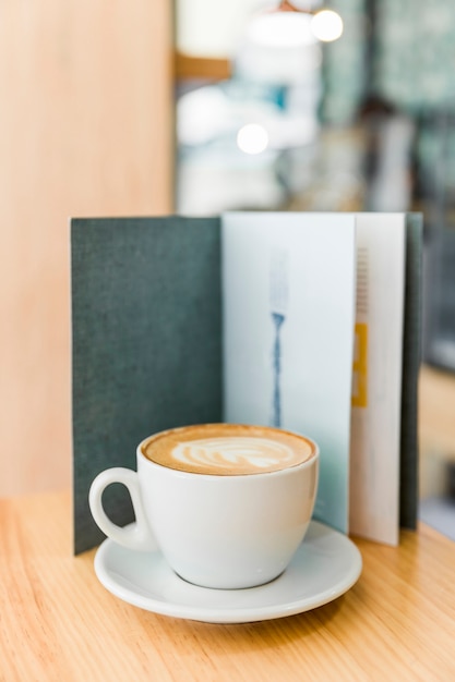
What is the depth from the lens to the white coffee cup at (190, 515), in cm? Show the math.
Edge pixels: (89, 502), (315, 502)
True span across the view ≈ 14.5 cm
Span in the image = 315 - 89 = 226 px
Focal length ≈ 740 px
Distance from the camera = focal length × true span / span in the image = 740 × 14.5 / 226 = 47.5 cm
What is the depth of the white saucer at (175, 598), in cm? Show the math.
Edge pixels: (97, 579), (361, 557)
True span across the view ≈ 17.5 cm
Span in the image = √((361 - 97)² + (579 - 557)²) = 265 px
Distance from the camera = focal length × true span / span in the image = 740 × 17.5 / 265 = 48.9 cm
